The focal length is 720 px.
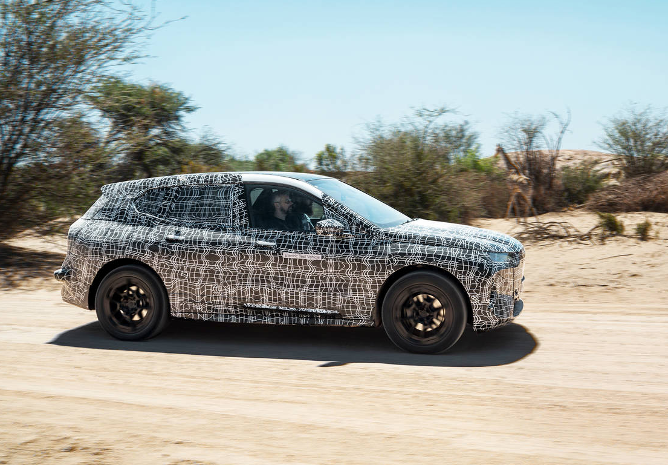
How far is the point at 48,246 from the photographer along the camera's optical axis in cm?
1774

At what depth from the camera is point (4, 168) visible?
14.1 meters

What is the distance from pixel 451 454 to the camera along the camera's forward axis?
14.3 ft

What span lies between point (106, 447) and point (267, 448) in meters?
1.02

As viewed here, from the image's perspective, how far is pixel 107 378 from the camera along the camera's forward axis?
627 cm

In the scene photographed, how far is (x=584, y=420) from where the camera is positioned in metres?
4.97

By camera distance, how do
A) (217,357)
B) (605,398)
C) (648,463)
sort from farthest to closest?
1. (217,357)
2. (605,398)
3. (648,463)

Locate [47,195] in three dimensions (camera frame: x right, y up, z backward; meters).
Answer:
(-5.90, 0.77, -14.64)

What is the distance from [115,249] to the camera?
770cm

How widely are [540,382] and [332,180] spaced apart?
3319 millimetres

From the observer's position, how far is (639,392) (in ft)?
18.4

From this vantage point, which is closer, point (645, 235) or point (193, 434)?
point (193, 434)

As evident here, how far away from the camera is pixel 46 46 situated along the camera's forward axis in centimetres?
1372

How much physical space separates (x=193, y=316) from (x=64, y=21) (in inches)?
356

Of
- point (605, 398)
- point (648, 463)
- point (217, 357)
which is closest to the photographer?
point (648, 463)

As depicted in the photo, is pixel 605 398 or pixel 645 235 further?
pixel 645 235

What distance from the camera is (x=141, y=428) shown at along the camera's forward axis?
16.0 feet

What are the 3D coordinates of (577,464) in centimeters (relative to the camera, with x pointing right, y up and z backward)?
(141, -134, -418)

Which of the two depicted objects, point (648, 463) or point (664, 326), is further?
point (664, 326)

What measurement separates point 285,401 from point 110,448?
1.46 metres

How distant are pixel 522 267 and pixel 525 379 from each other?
5.48ft

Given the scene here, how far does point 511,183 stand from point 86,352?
1776 centimetres

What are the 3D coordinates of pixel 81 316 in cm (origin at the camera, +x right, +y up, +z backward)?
(-330, -110, -928)
